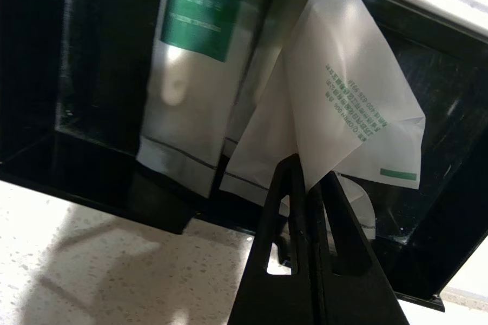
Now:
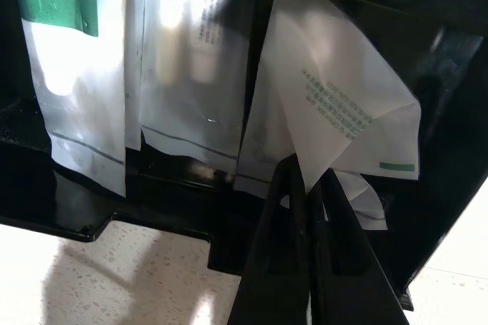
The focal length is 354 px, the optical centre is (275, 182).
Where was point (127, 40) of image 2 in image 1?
[242, 67]
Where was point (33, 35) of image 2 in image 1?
[165, 55]
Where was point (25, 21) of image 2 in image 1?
[162, 43]
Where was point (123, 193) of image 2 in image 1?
[206, 195]
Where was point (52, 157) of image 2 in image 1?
[137, 158]
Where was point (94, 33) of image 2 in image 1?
[222, 59]
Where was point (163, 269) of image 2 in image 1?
[197, 277]
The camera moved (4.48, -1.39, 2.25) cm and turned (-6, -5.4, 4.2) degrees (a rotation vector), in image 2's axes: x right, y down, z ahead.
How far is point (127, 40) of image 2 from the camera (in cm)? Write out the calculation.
Same point in image 1: (242, 67)
Lens distortion: small
Corrected for the turn = (242, 67) rotated by (6, 5.4, -4.2) degrees = (265, 27)
Shift in x = 265 - 127 = 138 px
Pixels from centre = 265 - 275 = -10 px
Depth = (focal length · move right - pixels from centre · move ahead) / shift = (354 · 4.48 - (-10) · 2.25) / 138 = (1585.92 - (-22.5)) / 138 = 1608.42 / 138 = 11.7 cm
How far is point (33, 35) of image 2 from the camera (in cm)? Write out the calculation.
Same point in image 1: (165, 55)
Lens distortion: small
Corrected for the turn = (165, 55) rotated by (6, 5.4, -4.2) degrees = (186, 23)
Shift in x = 186 - 33 = 153 px
Pixels from centre = 186 - 275 = -89 px
Depth = (focal length · move right - pixels from centre · move ahead) / shift = (354 · 4.48 - (-89) · 2.25) / 153 = (1585.92 - (-200.25)) / 153 = 1786.17 / 153 = 11.7 cm
